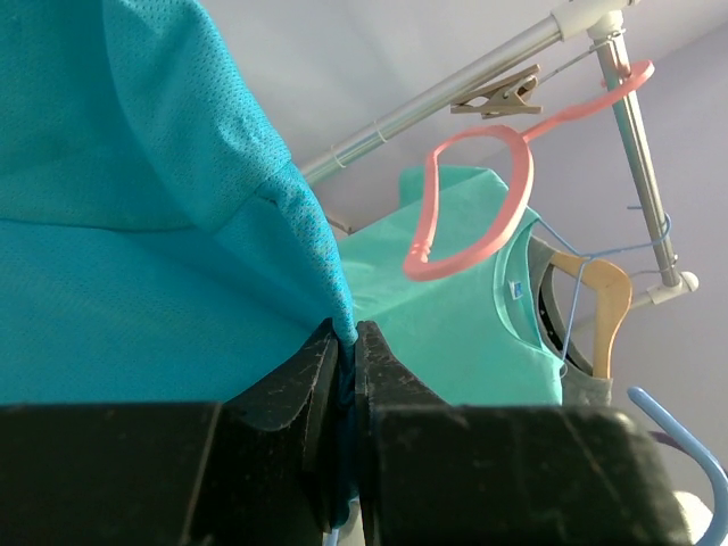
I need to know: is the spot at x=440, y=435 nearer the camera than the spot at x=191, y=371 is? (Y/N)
Y.
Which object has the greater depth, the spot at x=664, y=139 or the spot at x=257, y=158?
spot at x=664, y=139
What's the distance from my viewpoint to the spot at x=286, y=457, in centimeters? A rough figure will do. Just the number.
5
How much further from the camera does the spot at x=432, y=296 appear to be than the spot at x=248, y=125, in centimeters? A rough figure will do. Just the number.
49
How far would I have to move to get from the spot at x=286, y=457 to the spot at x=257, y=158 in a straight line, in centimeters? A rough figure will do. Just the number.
9
